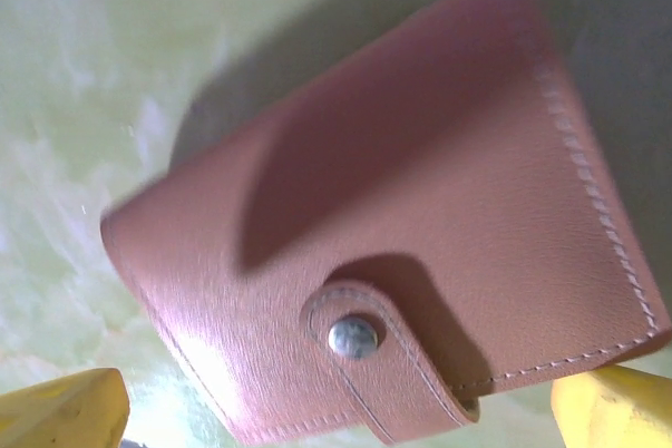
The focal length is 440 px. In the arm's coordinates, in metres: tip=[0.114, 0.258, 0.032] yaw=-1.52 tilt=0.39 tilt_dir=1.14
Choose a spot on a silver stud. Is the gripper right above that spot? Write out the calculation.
Silver stud: at (351, 337)
Spot straight below the gripper: (338, 385)
Gap right in the image ≈ 0.004 m
Gap up in the image ≈ 0.015 m
Image right, in the arm's axes = (cos(yaw), sin(yaw)) = (cos(-1.52), sin(-1.52)) = (0.051, -0.999)
Image up, in the arm's axes = (-sin(yaw), cos(yaw)) = (0.999, 0.051)
Move = gap right · image right + gap up · image up = 0.004 · (0.051, -0.999) + 0.015 · (0.999, 0.051) = (0.015, -0.003) m
Target = tip + move = (0.114, 0.258) + (0.015, -0.003) = (0.129, 0.255) m
Length of the move = √(0.015² + (-0.003)²) = 0.015 m
Lined up (within 0.02 m)? 0.015 < 0.02, so yes
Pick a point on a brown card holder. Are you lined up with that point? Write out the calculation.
Brown card holder: at (418, 217)
Spot straight below the gripper: (338, 385)
Gap right in the image ≈ 0.016 m
Gap up in the image ≈ 0.038 m
Image right, in the arm's axes = (cos(yaw), sin(yaw)) = (cos(-1.52), sin(-1.52)) = (0.051, -0.999)
Image up, in the arm's axes = (-sin(yaw), cos(yaw)) = (0.999, 0.051)
Move = gap right · image right + gap up · image up = 0.016 · (0.051, -0.999) + 0.038 · (0.999, 0.051) = (0.039, -0.014) m
Target = tip + move = (0.114, 0.258) + (0.039, -0.014) = (0.153, 0.244) m
Length of the move = √(0.039² + (-0.014)²) = 0.041 m
Lined up (within 0.02 m)? 0.041 ≥ 0.02, so no
